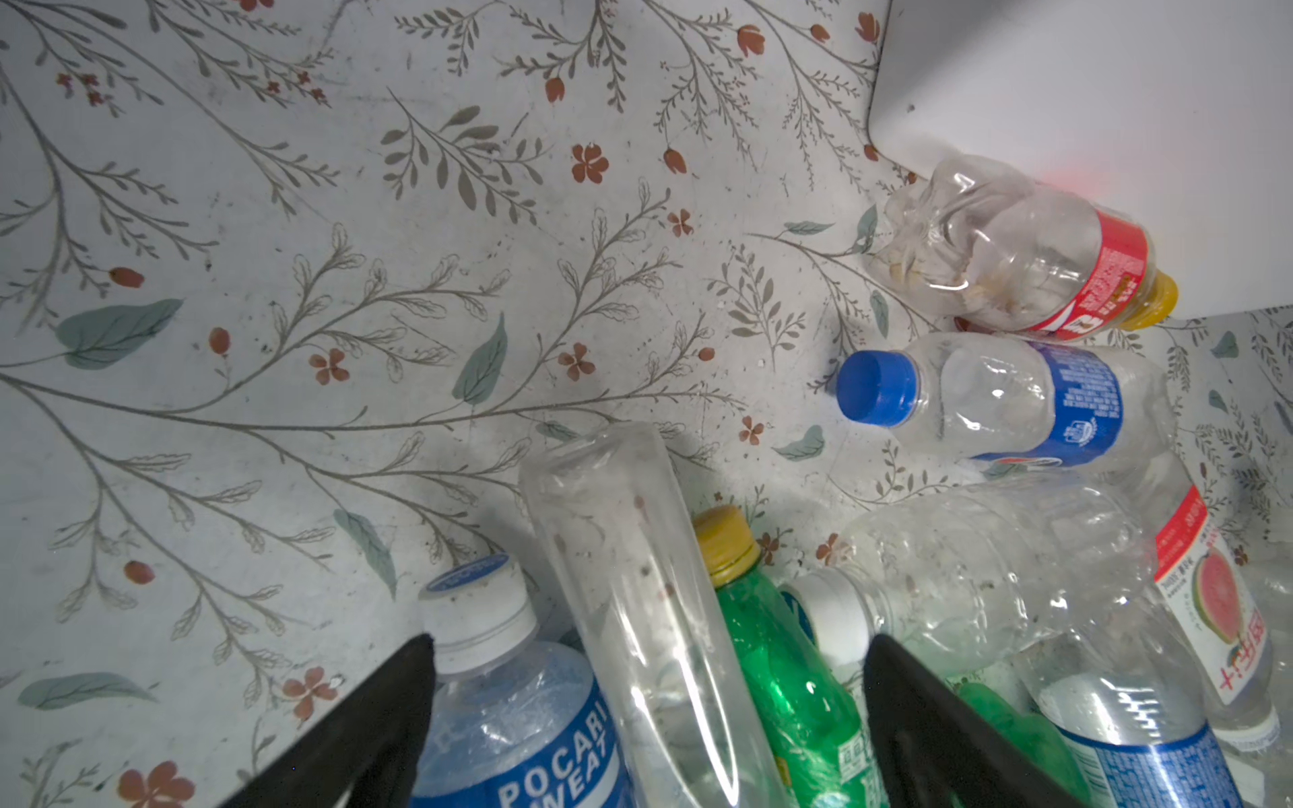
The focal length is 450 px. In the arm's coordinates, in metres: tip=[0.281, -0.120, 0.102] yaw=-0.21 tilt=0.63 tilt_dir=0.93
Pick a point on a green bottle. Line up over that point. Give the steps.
Green bottle: at (776, 664)
Spot straight below the gripper: (613, 622)
Offset right in the picture ≈ 0.058 m
Offset up in the picture ≈ -0.022 m
Picture right, in the arm's axes = (cos(yaw), sin(yaw)) = (cos(-0.21), sin(-0.21)) = (0.978, -0.208)
Picture up, in the arm's axes = (-sin(yaw), cos(yaw)) = (0.208, 0.978)
Move = offset right × picture right + offset up × picture up = 0.058 × (0.978, -0.208) + (-0.022) × (0.208, 0.978) = (0.052, -0.034) m
New position = tip + move = (0.281, -0.120) + (0.052, -0.034) = (0.333, -0.154) m
Distance to move = √(0.052² + (-0.034)²) = 0.062 m
Lined up before the move (within 0.02 m)? 0.062 ≥ 0.02, so no
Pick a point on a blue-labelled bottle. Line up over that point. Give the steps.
Blue-labelled bottle: at (518, 714)
Spot straight below the gripper: (613, 622)
Offset right in the picture ≈ -0.023 m
Offset up in the picture ≈ -0.024 m
Picture right, in the arm's axes = (cos(yaw), sin(yaw)) = (cos(-0.21), sin(-0.21)) = (0.978, -0.208)
Picture up, in the arm's axes = (-sin(yaw), cos(yaw)) = (0.208, 0.978)
Move = offset right × picture right + offset up × picture up = -0.023 × (0.978, -0.208) + (-0.024) × (0.208, 0.978) = (-0.027, -0.019) m
New position = tip + move = (0.281, -0.120) + (-0.027, -0.019) = (0.254, -0.139) m
Distance to move = √((-0.027)² + (-0.019)²) = 0.033 m
Lined up before the move (within 0.02 m)? 0.033 ≥ 0.02, so no
